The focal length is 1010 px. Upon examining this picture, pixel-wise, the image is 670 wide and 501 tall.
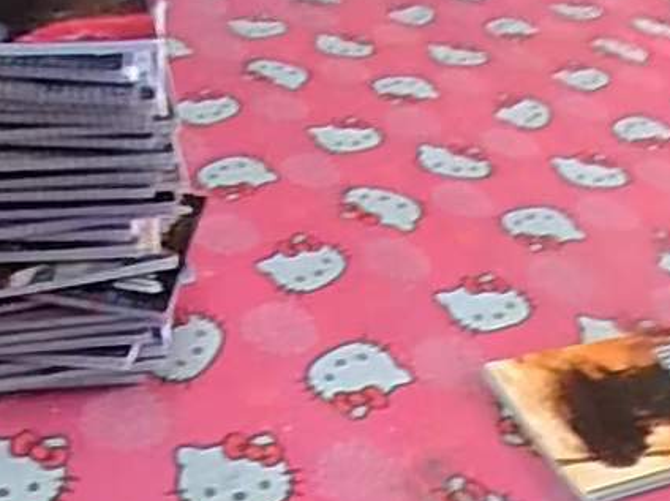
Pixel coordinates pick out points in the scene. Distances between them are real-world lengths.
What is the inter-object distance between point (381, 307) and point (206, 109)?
0.39m

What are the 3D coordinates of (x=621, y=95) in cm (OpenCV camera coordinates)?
(37.4, -20.2, 132.1)

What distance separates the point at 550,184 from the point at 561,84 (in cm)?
27.4

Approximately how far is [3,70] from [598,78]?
0.94 m

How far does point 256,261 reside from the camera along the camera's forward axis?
36.15 inches

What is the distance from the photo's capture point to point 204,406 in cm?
75.8

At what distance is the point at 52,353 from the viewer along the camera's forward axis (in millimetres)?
724

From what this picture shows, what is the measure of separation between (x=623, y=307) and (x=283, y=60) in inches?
22.35

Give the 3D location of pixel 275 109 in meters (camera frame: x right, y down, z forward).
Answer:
(-0.069, -0.164, 1.180)

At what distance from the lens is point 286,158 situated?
42.68 inches

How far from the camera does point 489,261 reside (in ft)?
3.12

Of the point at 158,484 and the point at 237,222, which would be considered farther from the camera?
the point at 237,222

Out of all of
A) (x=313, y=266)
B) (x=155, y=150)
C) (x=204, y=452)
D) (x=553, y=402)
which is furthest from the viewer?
(x=313, y=266)

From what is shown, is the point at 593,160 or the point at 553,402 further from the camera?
the point at 593,160

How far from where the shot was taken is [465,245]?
97.1cm

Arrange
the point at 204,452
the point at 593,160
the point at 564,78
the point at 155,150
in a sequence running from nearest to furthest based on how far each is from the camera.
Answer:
the point at 155,150, the point at 204,452, the point at 593,160, the point at 564,78

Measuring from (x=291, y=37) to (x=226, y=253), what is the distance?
20.20 inches

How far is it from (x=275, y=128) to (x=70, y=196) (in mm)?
493

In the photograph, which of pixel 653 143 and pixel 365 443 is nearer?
pixel 365 443

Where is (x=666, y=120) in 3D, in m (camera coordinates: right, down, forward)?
(0.414, -0.162, 1.269)

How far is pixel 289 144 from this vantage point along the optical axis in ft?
3.63

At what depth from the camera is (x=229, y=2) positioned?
1.51 m

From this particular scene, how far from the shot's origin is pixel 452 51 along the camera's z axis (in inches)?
54.04
